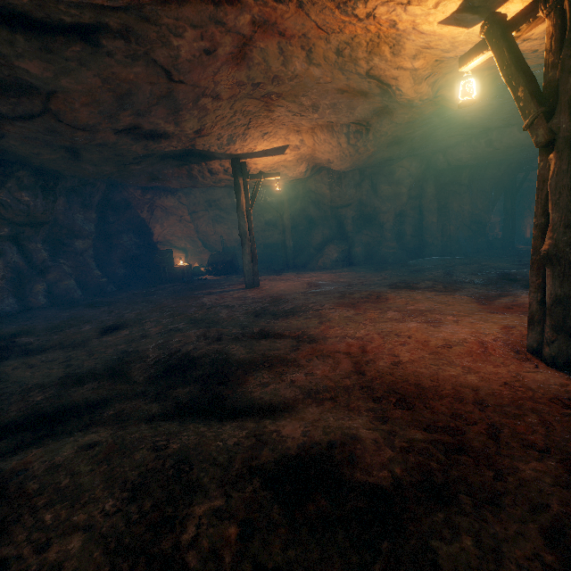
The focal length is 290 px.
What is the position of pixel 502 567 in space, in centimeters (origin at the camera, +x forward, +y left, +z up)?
(144, -110, -143)

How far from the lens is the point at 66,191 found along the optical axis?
12.3 m

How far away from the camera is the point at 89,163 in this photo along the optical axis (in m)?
8.88

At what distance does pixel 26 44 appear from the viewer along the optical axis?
423 cm

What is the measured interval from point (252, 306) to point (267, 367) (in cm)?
368

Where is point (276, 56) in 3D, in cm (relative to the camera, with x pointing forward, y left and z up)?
(582, 19, 467)

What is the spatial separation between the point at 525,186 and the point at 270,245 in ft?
55.5

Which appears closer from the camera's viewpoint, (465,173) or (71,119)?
(71,119)

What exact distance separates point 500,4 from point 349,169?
8646 millimetres

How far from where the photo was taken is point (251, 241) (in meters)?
10.7

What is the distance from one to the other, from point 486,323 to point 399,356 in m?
2.05

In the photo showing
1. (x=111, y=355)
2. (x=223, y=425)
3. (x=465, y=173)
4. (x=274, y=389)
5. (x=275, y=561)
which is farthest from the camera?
(x=465, y=173)

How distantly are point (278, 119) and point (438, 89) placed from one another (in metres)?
4.31

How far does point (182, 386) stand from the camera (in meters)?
3.84

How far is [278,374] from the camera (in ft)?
12.7

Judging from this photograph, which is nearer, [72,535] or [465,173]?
[72,535]

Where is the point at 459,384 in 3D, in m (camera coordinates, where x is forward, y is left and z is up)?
(3.17, -1.93, -1.11)

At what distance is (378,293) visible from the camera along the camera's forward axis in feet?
24.1

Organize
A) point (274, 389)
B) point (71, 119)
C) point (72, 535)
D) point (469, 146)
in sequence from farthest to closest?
1. point (469, 146)
2. point (71, 119)
3. point (274, 389)
4. point (72, 535)

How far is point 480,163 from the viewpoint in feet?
46.3

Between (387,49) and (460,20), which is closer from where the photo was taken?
(460,20)

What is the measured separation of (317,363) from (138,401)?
238 centimetres

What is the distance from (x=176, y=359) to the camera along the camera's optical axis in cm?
457
